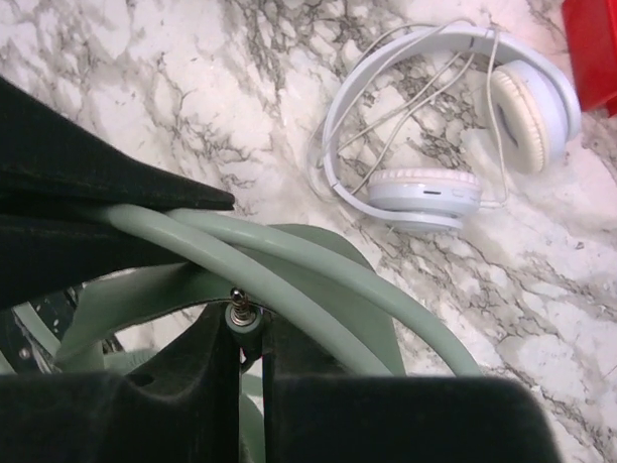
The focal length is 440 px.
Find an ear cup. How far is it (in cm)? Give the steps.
Position in the image: (527, 105)
Edge pixels: (511, 63), (545, 165)
Apparent span = sqrt((545 - 511)**2 + (165 - 63)**2) = 108 px
Physical span ~ 8.5 cm
Depth = focal length * physical span / apparent span = 440 * 8.5 / 108 = 34.6 cm
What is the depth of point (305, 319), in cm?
8.6
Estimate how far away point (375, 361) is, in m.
0.086
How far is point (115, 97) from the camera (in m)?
0.470
